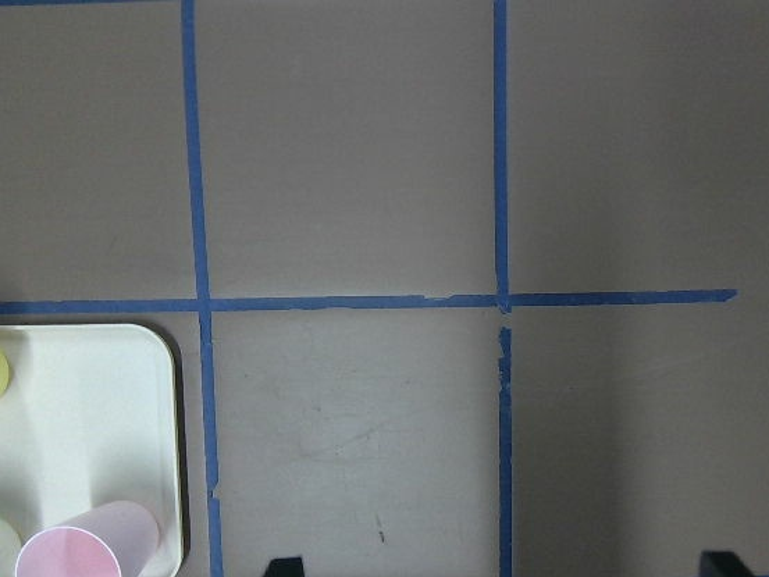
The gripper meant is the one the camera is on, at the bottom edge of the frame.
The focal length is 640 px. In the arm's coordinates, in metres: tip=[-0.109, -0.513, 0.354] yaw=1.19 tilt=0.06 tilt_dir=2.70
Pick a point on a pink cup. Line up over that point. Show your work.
Pink cup: pixel (75, 569)
Going straight down, the gripper lands at: (466, 381)
Error right in the picture ≈ -0.288 m
Error up in the picture ≈ -0.125 m
Picture right, in the arm's axes = (cos(yaw), sin(yaw)) = (cos(1.19), sin(1.19)) = (0.372, 0.928)
Picture up, in the arm's axes = (-sin(yaw), cos(yaw)) = (-0.928, 0.372)
Move = error right * picture right + error up * picture up = -0.288 * (0.372, 0.928) + (-0.125) * (-0.928, 0.372) = (0.009, -0.314) m
Goal = tip + move = (-0.109, -0.513) + (0.009, -0.314) = (-0.100, -0.827) m
Length of the move = sqrt(0.009^2 + (-0.314)^2) = 0.314 m
Lined up before the move (within 0.02 m)? 0.314 >= 0.02, so no
